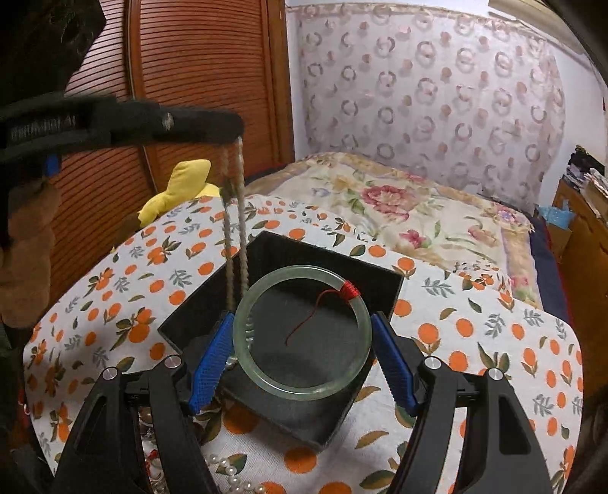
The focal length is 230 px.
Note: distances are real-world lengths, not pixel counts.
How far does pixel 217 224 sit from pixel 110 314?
0.204 metres

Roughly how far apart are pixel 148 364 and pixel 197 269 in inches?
5.05

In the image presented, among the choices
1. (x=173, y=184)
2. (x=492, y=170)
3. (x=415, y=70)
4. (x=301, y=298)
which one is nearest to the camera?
(x=301, y=298)

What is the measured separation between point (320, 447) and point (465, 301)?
0.675 feet

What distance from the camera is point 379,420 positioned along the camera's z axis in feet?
0.428

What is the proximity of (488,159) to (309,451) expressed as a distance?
2.044 metres

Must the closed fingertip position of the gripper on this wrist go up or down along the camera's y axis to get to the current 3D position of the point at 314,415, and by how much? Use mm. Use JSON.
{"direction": "down", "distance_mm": 76}

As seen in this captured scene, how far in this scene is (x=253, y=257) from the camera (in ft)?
0.673

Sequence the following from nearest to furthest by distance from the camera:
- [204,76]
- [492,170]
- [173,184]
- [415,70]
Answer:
1. [173,184]
2. [204,76]
3. [415,70]
4. [492,170]

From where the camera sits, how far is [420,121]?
1.439 m

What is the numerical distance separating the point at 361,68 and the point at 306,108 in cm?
66.3

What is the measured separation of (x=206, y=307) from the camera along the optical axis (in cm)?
16.9

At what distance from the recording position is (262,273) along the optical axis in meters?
0.222

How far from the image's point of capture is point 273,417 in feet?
0.453

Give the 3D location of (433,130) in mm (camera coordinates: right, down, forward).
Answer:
(1017, -982, 1427)

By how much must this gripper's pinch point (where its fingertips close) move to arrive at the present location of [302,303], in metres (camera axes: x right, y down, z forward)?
(-0.002, 0.007, 0.087)

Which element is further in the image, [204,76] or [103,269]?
[204,76]

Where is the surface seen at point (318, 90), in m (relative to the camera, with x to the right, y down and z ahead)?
(0.135, -1.483, 1.702)

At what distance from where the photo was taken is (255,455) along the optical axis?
0.376ft

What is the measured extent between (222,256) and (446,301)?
0.857 ft

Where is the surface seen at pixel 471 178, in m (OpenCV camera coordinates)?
(1.363, -0.632, 1.453)

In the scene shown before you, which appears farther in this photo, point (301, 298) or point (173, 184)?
point (173, 184)

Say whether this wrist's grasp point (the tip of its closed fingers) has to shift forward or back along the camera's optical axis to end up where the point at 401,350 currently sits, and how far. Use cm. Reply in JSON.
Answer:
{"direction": "back", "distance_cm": 4.7}

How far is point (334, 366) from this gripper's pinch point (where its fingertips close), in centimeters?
6.6

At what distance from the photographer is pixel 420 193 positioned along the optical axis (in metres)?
0.995

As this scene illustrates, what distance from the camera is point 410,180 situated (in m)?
1.100
